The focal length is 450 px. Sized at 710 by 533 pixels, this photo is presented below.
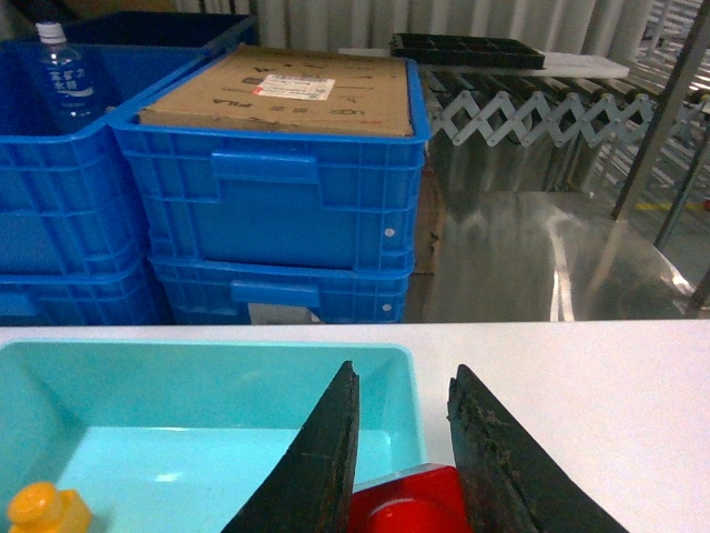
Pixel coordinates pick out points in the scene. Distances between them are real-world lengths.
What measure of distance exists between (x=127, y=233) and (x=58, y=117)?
38.3 cm

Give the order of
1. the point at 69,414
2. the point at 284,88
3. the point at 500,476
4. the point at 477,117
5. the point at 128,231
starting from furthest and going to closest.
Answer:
the point at 477,117 → the point at 284,88 → the point at 128,231 → the point at 69,414 → the point at 500,476

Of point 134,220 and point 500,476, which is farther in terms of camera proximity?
point 134,220

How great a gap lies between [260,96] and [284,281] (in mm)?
247

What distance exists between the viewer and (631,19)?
1.550 metres

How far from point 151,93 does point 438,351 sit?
457 millimetres

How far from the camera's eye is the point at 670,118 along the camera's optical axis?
1.032 metres

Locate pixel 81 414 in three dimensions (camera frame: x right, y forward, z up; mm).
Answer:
(-246, 389, -121)

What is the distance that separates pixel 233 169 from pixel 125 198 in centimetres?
14.4

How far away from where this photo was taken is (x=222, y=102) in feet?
1.749

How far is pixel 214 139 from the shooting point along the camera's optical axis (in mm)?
437

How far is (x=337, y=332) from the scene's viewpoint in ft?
1.675

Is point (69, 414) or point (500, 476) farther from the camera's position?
point (69, 414)

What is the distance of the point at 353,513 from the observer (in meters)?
0.084

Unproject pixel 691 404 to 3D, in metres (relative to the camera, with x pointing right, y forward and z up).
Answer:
(0.333, 0.446, -0.129)

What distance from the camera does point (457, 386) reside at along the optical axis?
93 millimetres

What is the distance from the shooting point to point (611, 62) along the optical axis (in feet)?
4.445

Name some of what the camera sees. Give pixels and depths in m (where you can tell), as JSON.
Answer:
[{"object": "cardboard sheet", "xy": [282, 89], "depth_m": 0.603}, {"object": "expanding roller conveyor", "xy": [533, 111], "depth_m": 1.209}, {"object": "red block", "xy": [411, 504], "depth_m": 0.088}, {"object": "blue box", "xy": [168, 389]}]
